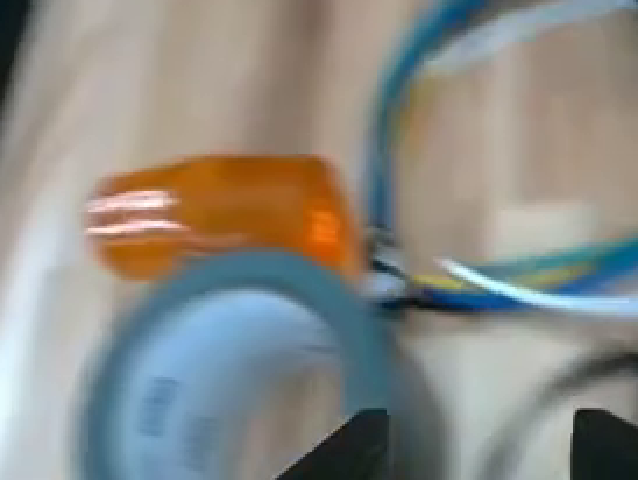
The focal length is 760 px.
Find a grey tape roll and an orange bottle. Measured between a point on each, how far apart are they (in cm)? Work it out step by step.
Grey tape roll: pixel (254, 315), depth ~ 24.3 cm
Orange bottle: pixel (203, 206), depth ~ 28.9 cm
Gap across the image ~ 5.1 cm
Depth gap = 28.9 - 24.3 = 4.6 cm
Straight-line distance = sqrt(gap across the image**2 + depth gap**2) = sqrt(5.1**2 + 4.6**2) = 6.9 cm
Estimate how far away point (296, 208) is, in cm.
27.5
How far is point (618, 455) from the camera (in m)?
0.09
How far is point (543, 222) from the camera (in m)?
0.29
